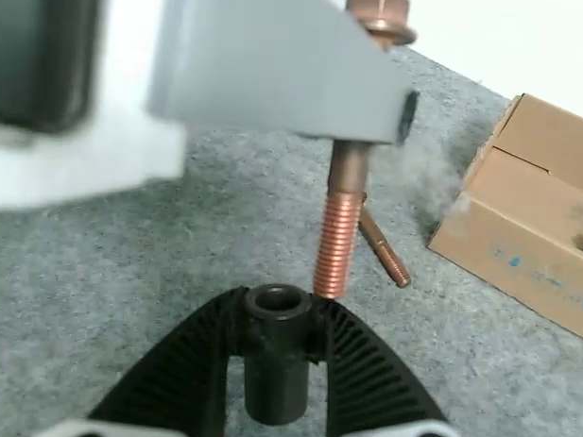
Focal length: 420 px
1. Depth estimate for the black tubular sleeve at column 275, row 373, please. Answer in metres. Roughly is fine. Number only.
0.11
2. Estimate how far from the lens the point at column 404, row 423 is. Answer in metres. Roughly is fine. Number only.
0.08
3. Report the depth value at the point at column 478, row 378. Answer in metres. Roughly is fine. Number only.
0.22
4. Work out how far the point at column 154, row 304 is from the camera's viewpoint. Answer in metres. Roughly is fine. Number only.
0.22
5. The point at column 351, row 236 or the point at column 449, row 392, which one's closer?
point at column 351, row 236
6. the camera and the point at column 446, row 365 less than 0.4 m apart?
yep
